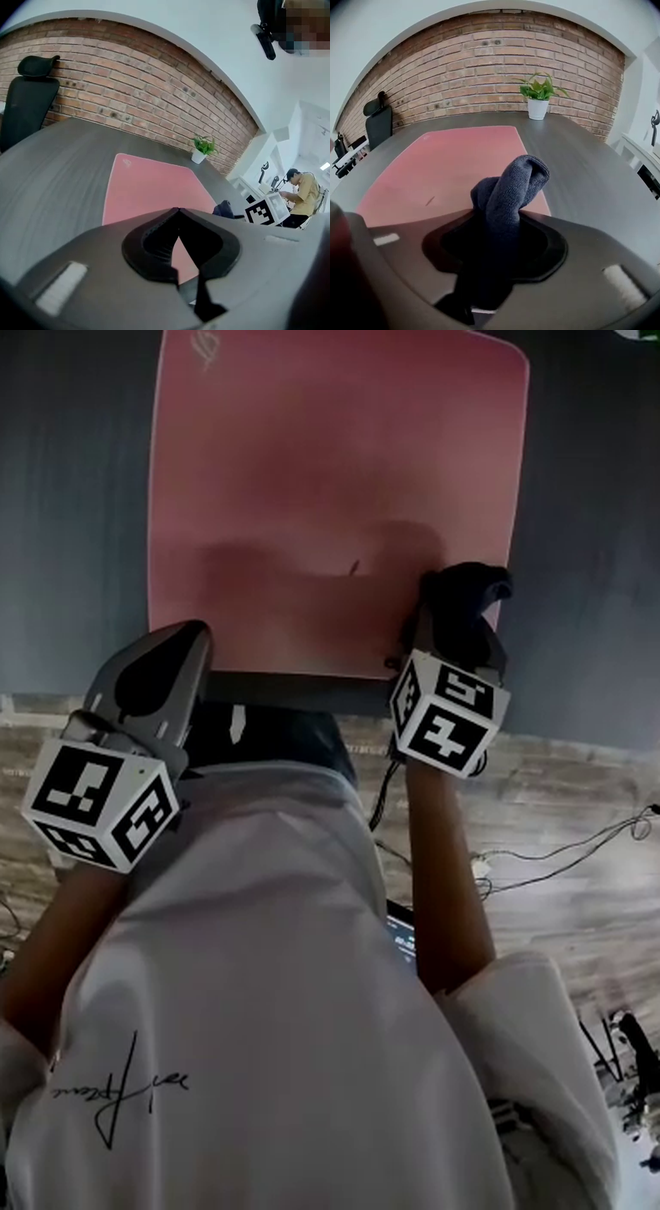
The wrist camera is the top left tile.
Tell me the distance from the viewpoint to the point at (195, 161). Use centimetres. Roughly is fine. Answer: 70
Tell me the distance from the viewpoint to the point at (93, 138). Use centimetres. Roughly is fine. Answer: 42
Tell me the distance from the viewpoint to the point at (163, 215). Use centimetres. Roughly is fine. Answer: 9
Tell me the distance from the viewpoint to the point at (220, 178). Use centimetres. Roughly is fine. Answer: 66
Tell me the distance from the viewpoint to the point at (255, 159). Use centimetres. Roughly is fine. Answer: 94
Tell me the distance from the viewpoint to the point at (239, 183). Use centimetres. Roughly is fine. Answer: 98
